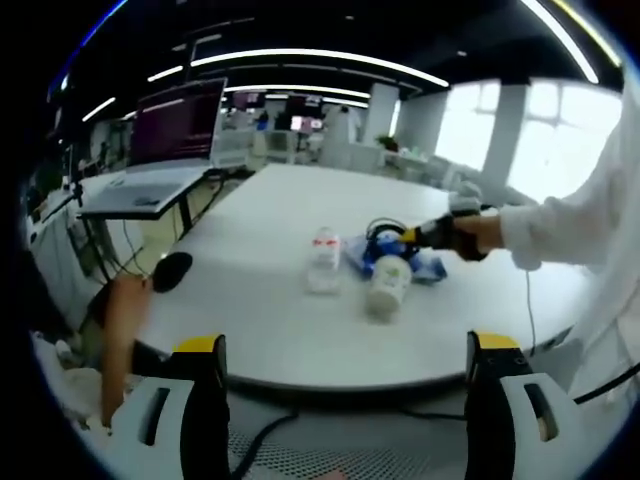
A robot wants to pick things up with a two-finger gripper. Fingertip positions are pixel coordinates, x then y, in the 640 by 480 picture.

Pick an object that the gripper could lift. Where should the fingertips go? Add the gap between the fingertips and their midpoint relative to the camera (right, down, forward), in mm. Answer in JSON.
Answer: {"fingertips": [[365, 275], [410, 291]], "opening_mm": 84, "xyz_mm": [80, 65, 354]}

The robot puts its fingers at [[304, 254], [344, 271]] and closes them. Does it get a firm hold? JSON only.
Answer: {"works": true}

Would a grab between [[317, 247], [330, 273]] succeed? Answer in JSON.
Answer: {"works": false, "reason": "too_narrow"}

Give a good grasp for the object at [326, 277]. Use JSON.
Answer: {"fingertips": [[305, 256], [342, 260]]}

